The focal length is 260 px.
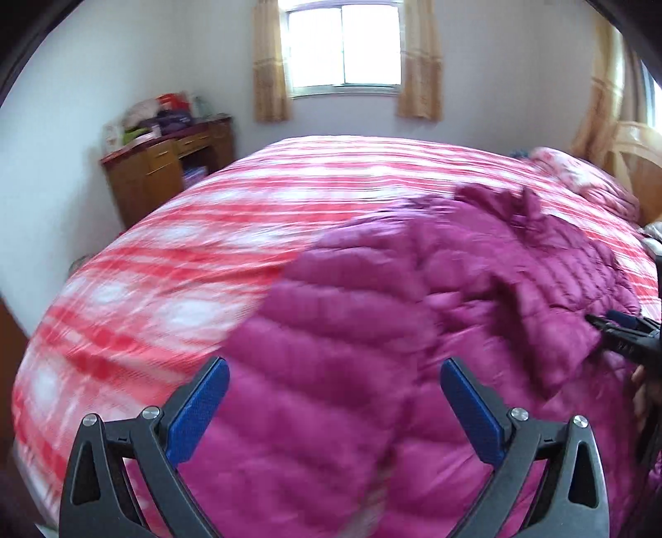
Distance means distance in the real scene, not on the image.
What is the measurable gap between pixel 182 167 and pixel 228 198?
1.719 metres

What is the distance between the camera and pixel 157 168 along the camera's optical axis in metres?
1.220

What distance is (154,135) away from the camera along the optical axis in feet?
3.746

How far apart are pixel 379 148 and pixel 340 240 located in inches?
30.95

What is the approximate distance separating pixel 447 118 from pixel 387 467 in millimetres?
2256

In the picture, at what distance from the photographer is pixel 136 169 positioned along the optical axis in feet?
3.735

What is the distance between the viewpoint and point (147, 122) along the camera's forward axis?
1149mm

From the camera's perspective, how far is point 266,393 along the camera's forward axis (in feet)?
0.482

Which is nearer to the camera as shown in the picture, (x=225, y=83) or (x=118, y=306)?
(x=118, y=306)

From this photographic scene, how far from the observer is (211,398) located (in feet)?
0.290

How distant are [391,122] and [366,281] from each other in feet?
6.842

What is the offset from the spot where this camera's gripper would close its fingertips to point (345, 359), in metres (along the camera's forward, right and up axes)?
(0.031, 0.008, -0.015)

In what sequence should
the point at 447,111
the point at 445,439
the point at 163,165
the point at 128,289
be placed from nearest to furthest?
the point at 445,439 → the point at 128,289 → the point at 163,165 → the point at 447,111

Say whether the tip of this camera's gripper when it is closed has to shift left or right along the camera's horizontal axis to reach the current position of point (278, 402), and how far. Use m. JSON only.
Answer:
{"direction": "left", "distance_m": 0.034}

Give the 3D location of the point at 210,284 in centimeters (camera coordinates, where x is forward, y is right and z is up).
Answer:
(25.0, -13.2, -0.1)

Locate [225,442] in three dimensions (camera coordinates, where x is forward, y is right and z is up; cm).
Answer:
(11.7, -6.3, -9.2)

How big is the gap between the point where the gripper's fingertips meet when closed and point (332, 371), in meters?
0.034

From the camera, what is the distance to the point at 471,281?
0.612ft

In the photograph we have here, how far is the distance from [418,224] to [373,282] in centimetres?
8.6

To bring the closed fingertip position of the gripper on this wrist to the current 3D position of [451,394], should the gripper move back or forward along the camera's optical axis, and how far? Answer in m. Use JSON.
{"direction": "back", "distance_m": 0.039}

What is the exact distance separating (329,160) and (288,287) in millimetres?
605

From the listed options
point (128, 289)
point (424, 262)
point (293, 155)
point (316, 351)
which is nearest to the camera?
point (316, 351)

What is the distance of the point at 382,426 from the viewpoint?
132 mm

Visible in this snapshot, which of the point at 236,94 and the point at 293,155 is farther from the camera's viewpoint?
the point at 236,94

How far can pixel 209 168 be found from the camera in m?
1.871

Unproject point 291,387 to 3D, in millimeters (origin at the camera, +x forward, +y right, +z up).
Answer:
(151, -27, -66)

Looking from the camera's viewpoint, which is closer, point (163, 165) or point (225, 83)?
point (163, 165)
